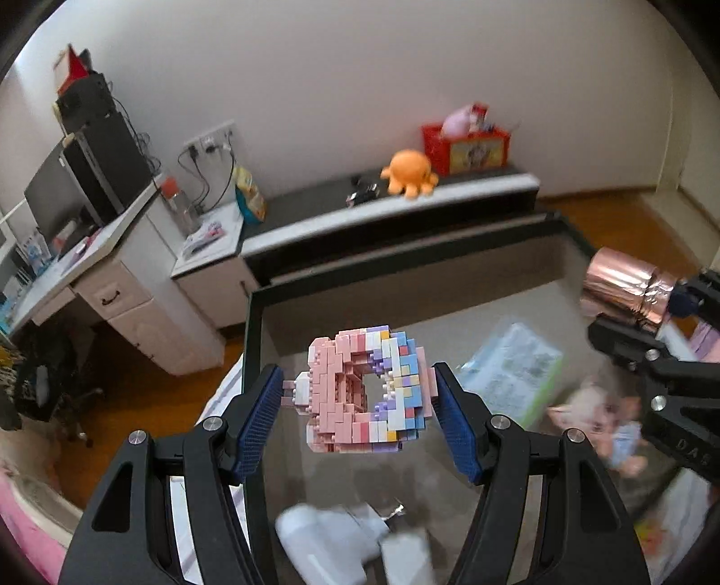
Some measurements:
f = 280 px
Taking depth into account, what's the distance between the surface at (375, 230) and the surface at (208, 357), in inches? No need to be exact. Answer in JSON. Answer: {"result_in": 33}
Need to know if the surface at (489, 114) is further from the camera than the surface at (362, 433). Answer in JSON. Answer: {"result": true}
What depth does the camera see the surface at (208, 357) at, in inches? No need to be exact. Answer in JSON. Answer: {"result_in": 41}
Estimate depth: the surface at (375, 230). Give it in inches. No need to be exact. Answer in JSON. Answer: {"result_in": 35}
